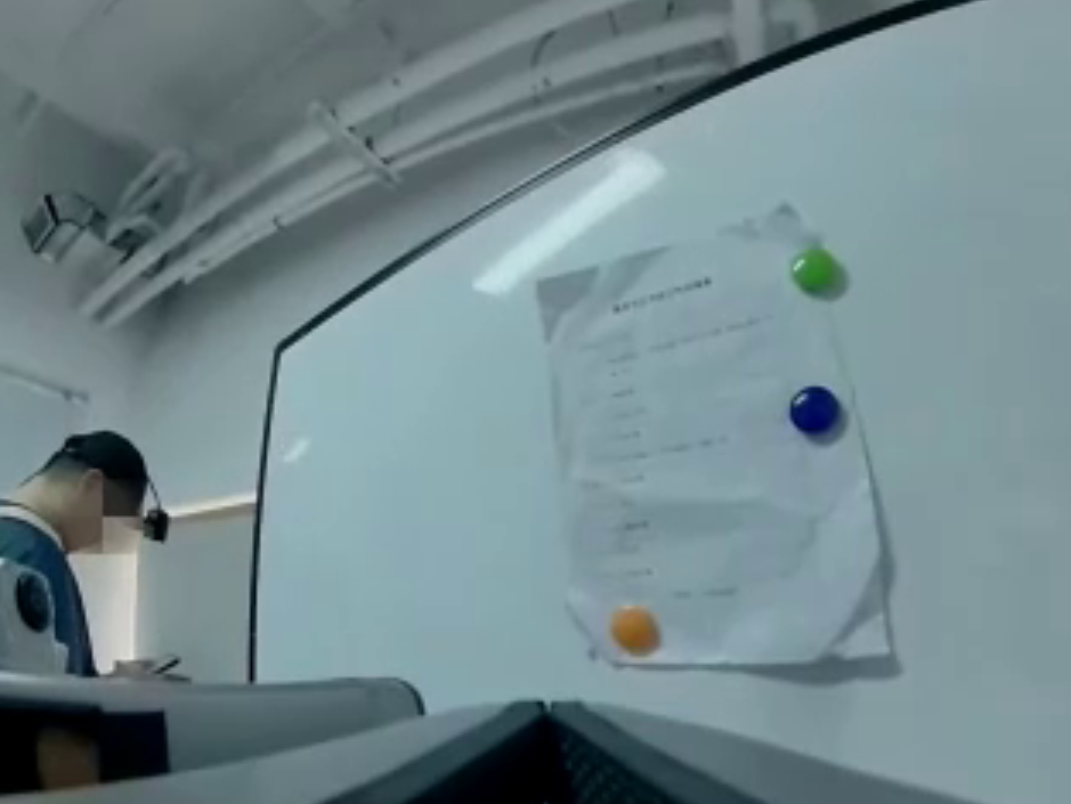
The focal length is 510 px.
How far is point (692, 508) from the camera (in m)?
0.327
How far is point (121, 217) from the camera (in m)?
2.163
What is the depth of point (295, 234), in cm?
225.6
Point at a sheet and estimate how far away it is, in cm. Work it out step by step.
Location: (710, 463)
Opposite edges: (554, 462), (867, 427)
Span in pixels = √((867 - 554)² + (462 - 427)²) = 315 px
True span ≈ 21.4 cm
Depth = focal length · true span / span in pixels = 510 · 21.4 / 315 = 34.6 cm
